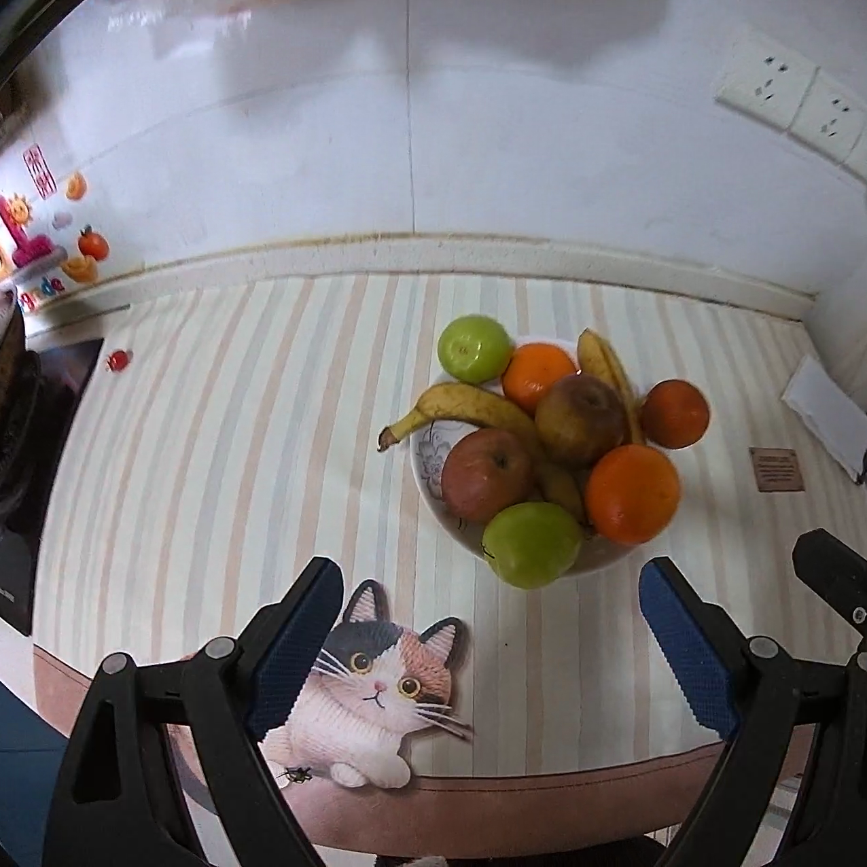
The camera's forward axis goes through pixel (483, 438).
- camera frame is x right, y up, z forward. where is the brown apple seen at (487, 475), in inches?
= (0.0, -0.7, 10.0)
